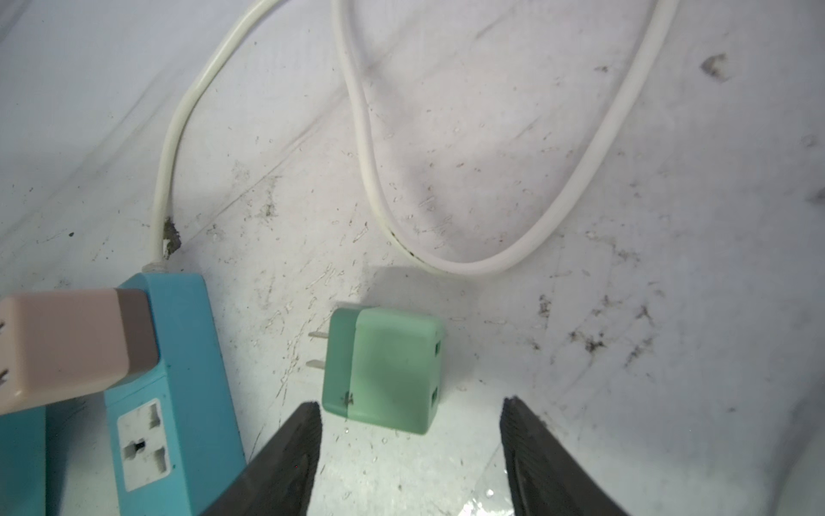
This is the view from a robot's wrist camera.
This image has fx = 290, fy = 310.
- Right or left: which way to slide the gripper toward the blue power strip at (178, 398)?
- Left
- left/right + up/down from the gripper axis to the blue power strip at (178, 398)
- Left 11.1 centimetres and down 3.8 centimetres
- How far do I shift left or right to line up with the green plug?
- Left 0.9 centimetres
